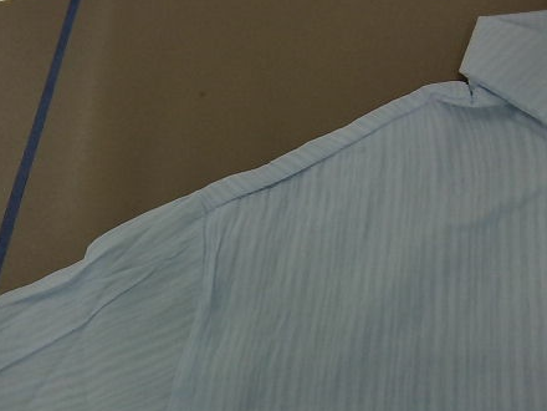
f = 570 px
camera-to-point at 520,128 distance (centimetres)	29.0
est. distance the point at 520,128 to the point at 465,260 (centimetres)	7.5
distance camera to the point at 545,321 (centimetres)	24.7
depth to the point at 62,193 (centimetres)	35.3
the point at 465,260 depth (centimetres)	26.8
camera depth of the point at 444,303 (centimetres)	26.2
